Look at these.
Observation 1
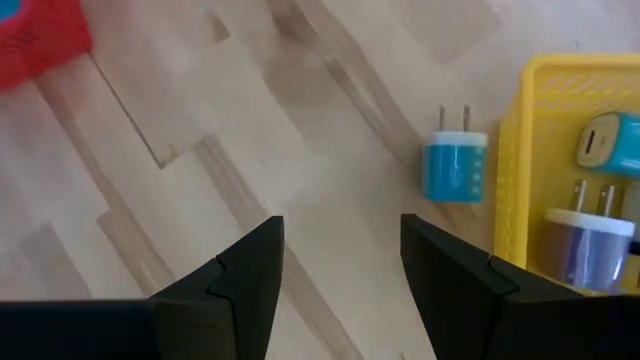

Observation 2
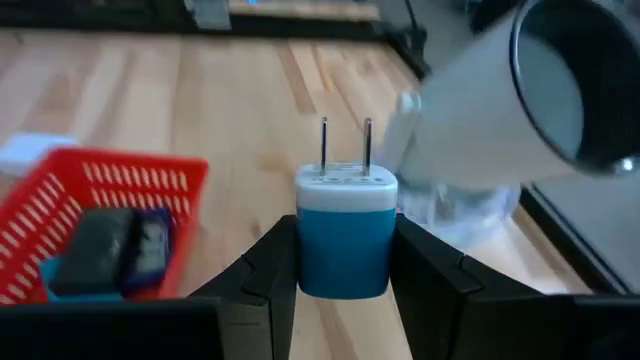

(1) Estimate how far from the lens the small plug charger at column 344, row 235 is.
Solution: Roughly 0.090 m.
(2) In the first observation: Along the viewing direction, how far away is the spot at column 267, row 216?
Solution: Estimated at 0.202 m.
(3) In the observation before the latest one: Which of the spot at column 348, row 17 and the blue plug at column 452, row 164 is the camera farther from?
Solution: the spot at column 348, row 17
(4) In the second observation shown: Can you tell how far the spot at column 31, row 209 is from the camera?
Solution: It's about 0.212 m away.
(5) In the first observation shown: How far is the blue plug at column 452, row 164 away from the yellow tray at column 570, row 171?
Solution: Roughly 0.073 m in a straight line.
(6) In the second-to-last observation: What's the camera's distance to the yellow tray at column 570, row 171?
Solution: It's roughly 0.177 m from the lens.
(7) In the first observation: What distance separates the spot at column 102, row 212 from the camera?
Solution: Somewhere near 0.218 m.
